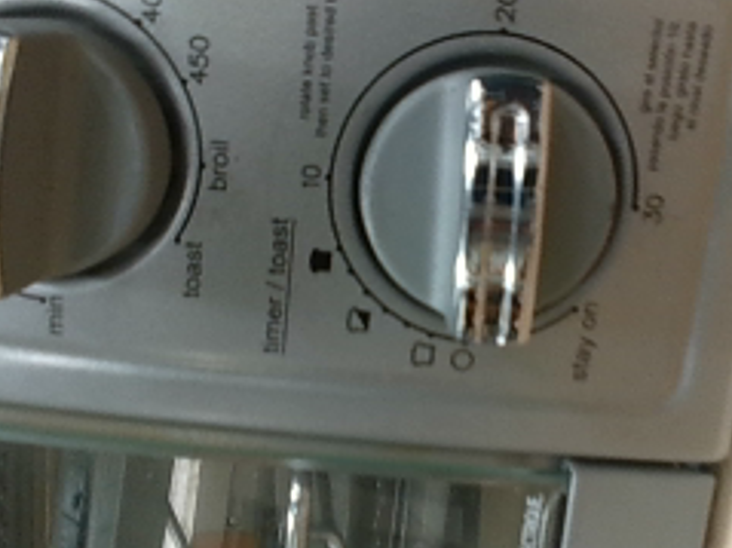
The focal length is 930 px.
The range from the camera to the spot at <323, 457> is 14.5 cm.
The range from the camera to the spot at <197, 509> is 16.1 cm.
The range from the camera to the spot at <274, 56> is 12.8 cm.
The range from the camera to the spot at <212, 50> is 12.8 cm.
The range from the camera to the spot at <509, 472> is 14.6 cm.
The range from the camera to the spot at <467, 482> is 14.8 cm.
